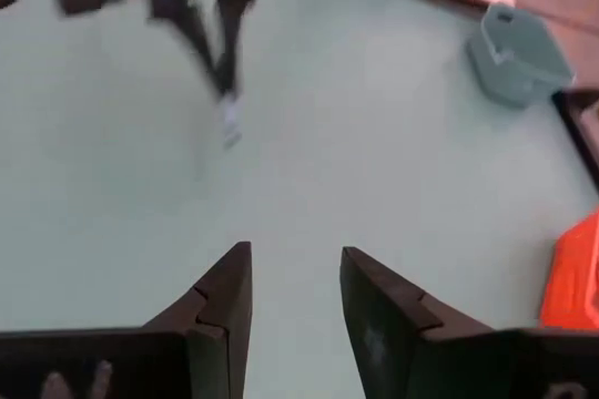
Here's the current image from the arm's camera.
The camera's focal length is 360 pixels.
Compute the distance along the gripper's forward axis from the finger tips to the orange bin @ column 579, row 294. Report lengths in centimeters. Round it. approximately 17 cm
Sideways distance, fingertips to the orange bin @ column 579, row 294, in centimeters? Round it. right 27 cm
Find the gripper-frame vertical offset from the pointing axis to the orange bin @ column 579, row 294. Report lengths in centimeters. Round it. down 13 cm
